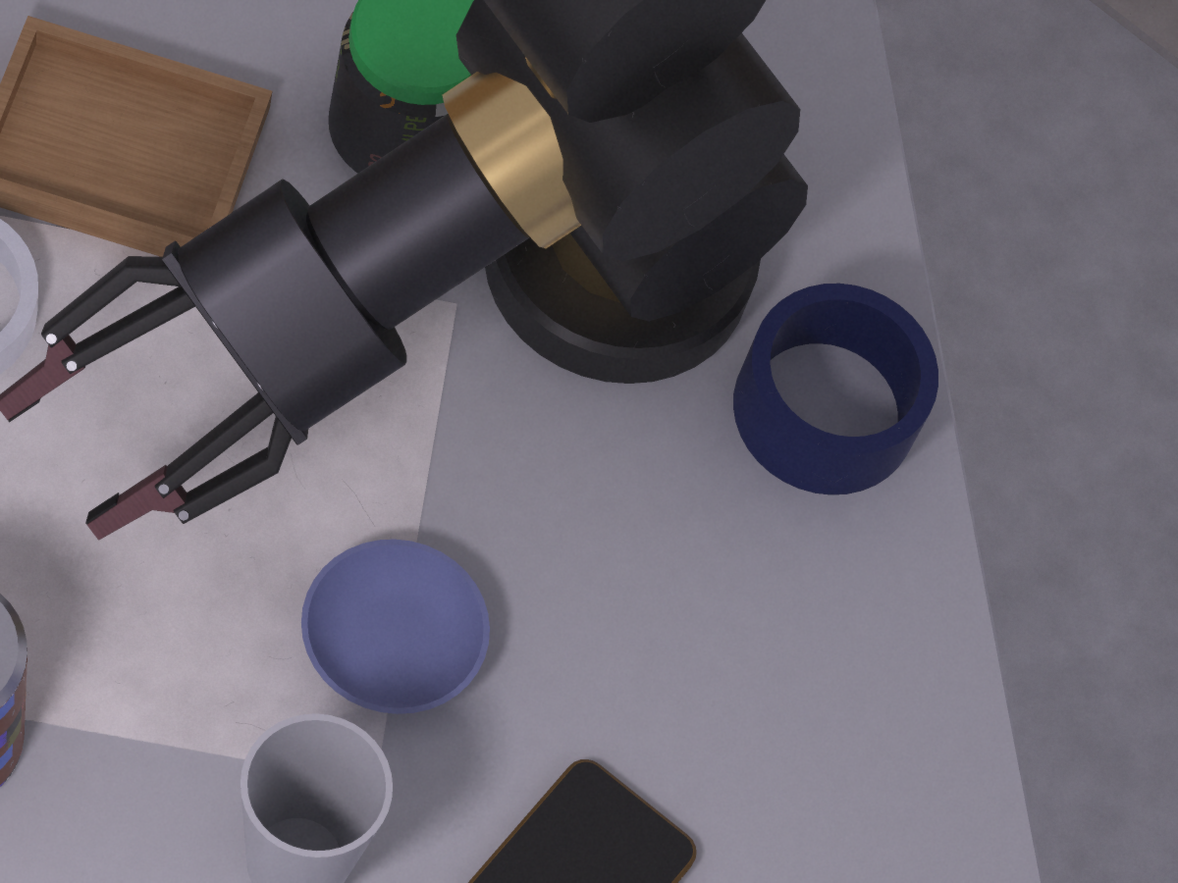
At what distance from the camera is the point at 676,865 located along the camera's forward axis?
5.424ft

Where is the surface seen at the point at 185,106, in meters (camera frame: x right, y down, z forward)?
(-0.206, -0.171, 1.795)

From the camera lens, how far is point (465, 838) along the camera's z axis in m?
1.651

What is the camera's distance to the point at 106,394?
172.1 centimetres

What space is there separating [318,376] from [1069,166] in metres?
1.348

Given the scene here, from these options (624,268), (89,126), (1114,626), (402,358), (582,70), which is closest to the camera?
(582,70)

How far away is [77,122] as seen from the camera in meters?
1.781

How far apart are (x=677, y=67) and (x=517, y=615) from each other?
0.349m

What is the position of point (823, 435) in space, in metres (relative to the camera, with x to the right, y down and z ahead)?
(0.114, -0.003, 1.720)

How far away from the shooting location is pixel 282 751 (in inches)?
61.86

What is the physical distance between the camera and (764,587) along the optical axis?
68.22 inches

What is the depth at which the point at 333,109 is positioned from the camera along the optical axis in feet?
5.842

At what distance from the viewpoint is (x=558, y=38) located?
1.404 meters

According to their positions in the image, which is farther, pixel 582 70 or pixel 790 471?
pixel 790 471

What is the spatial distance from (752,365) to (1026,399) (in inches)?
38.52

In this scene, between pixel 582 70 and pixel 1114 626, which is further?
pixel 1114 626

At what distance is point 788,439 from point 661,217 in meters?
0.233
